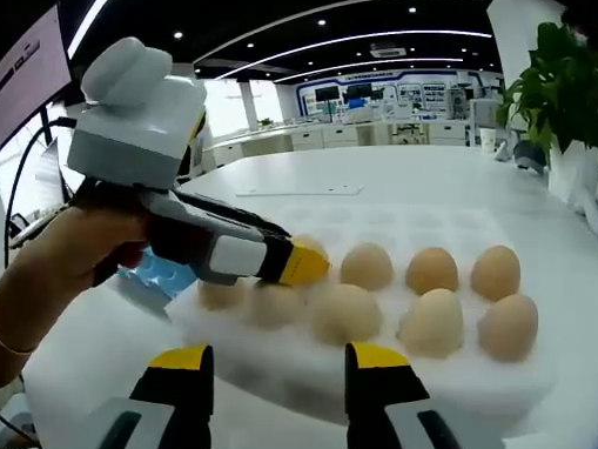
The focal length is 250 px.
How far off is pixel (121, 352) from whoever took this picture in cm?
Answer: 17.1 centimeters, roughly.
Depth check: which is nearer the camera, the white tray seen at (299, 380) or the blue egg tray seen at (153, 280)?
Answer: It's the white tray.
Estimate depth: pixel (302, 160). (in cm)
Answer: About 89.6 centimeters.
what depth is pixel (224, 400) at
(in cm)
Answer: That's 13.2 centimeters.
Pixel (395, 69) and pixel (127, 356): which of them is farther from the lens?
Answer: Pixel (395, 69) is the more distant one.
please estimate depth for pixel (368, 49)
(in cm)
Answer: The depth is 520.5 centimeters.
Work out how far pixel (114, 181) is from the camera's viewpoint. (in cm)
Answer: 9.6 centimeters, roughly.
